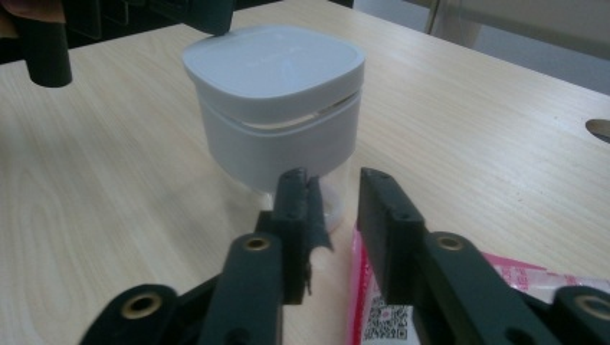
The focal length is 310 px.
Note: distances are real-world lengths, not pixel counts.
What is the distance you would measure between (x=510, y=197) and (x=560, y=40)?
1453 millimetres

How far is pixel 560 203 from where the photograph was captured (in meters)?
0.240

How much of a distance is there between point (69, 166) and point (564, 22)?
165.7 cm

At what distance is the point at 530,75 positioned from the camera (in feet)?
1.305

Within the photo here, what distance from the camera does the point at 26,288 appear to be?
0.603 ft

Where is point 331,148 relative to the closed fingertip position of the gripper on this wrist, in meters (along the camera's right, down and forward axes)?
(0.004, -0.018, 0.037)

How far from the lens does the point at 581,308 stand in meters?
0.052

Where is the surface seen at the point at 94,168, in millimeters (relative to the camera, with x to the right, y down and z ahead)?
(-175, -3, 259)

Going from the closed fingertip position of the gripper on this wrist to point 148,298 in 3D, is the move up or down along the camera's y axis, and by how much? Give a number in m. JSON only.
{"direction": "down", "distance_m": 0.017}

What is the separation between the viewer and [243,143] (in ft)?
0.438

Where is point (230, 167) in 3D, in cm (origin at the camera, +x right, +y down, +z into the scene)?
(-3.5, -0.2, 15.1)

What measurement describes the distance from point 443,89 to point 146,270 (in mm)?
350

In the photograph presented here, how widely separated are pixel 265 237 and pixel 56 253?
0.203 meters

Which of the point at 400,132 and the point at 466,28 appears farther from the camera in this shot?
the point at 466,28

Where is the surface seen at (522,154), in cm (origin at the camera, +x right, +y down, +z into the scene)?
(19.9, -1.6, 28.2)

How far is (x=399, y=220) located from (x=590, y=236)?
0.760 feet

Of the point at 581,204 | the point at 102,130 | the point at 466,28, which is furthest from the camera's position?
the point at 466,28

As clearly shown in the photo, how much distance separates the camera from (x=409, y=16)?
81.14 inches

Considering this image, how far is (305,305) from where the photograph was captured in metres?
0.180

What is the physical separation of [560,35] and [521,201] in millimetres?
1445

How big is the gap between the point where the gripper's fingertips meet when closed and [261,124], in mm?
43

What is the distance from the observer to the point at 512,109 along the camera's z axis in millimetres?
337

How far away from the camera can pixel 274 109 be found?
0.129 meters

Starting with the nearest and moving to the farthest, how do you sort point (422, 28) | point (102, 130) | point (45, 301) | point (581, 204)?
point (45, 301), point (581, 204), point (102, 130), point (422, 28)

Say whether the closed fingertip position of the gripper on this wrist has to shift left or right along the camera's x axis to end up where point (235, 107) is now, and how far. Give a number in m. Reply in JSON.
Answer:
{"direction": "left", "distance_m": 0.038}

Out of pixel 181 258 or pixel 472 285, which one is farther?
pixel 181 258

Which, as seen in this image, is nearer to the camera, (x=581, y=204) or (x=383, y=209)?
(x=383, y=209)
